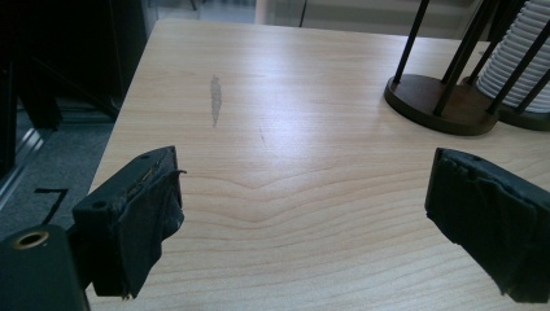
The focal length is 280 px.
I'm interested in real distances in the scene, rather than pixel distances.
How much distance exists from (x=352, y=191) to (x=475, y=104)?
0.199 m

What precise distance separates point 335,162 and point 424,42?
43.1 cm

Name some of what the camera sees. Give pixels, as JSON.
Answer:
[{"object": "cups", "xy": [518, 58]}]

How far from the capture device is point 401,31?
1.632 meters

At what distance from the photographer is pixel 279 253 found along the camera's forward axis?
0.141 metres

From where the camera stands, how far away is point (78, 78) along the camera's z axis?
1156 mm

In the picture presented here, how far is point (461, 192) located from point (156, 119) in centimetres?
20.3

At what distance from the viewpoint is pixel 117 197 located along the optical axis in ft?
0.209

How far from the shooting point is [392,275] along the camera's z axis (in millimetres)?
139

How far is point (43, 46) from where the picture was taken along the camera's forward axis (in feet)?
3.445

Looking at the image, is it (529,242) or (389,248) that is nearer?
(529,242)

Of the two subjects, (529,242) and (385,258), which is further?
(385,258)

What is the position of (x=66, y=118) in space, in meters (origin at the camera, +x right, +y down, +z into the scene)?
(-0.973, -0.173, 1.304)

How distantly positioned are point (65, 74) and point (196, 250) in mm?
1338

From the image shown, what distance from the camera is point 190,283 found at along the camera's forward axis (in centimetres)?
12.5

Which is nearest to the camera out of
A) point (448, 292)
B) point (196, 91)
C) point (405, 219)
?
point (448, 292)

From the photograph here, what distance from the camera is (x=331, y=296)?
0.127 meters

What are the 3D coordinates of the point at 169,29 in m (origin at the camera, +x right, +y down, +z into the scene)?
(-0.144, -0.172, 0.381)
